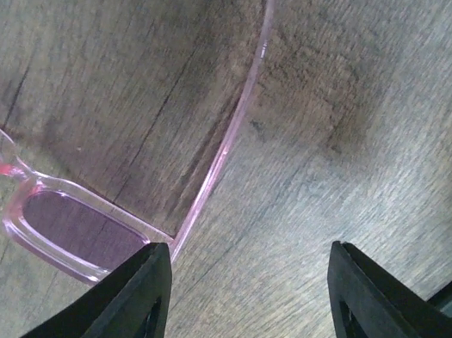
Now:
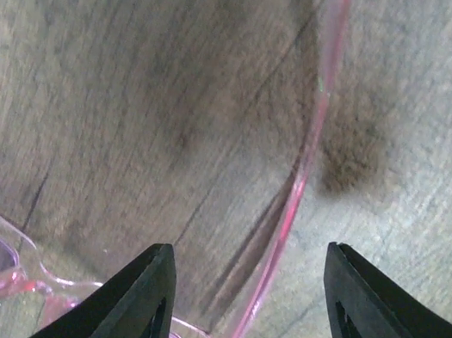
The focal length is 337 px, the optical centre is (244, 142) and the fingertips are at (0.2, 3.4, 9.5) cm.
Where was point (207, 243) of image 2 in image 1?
[174, 138]
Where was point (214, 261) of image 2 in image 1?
[180, 156]
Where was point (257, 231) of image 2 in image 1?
[220, 123]
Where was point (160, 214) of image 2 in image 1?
[131, 107]
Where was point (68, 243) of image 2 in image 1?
[45, 142]
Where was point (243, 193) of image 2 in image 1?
[207, 82]
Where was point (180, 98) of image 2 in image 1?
out of view
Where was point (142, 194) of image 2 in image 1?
[115, 86]
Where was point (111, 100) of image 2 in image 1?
out of view
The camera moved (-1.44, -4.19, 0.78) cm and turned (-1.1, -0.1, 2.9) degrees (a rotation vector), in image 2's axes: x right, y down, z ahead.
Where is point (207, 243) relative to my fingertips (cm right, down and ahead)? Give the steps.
Match in image 1: (174, 138)
Lens distortion: small
Corrected for the turn = (174, 138) rotated by (1.1, 0.1, -2.9) degrees = (174, 135)
Disparity in y = 135 - 243 = -108 px
Pixels from centre = 135 - 142 = -7 px
Depth = (focal length * move down - pixels from centre * move ahead) / disparity = (337 * (-4.19) - (-7) * 0.78) / (-108) = (-1412.03 - (-5.46)) / (-108) = -1406.57 / (-108) = 13.0 cm
Right of the camera = (x - centre x) * depth / focal length = (207 - 244) * 13.0 / 337 = -1.4 cm
Down from the camera = (y - centre y) * depth / focal length = (243 - 142) * 13.0 / 337 = 3.9 cm
From the fingertips = (right, down, depth) - fingertips = (-1.4, 3.9, 13.0) - (0.2, 3.4, 9.5) = (-1.6, 0.5, 3.5) cm
Would closing now pinch that exact spot? no
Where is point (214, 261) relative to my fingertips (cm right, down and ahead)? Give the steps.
Match in image 1: (180, 156)
Lens distortion: small
Corrected for the turn = (180, 156) rotated by (1.1, 0.1, -2.9) degrees = (181, 153)
Disparity in y = 153 - 261 = -108 px
Pixels from centre = 153 - 142 = 11 px
Depth = (focal length * move down - pixels from centre * move ahead) / disparity = (337 * (-4.19) - 11 * 0.78) / (-108) = (-1412.03 - 8.58) / (-108) = -1420.61 / (-108) = 13.2 cm
Right of the camera = (x - centre x) * depth / focal length = (214 - 244) * 13.2 / 337 = -1.2 cm
Down from the camera = (y - centre y) * depth / focal length = (261 - 142) * 13.2 / 337 = 4.7 cm
From the fingertips = (right, down, depth) - fingertips = (-1.2, 4.7, 13.2) - (0.2, 3.4, 9.5) = (-1.4, 1.3, 3.7) cm
Would closing now pinch that exact spot? no
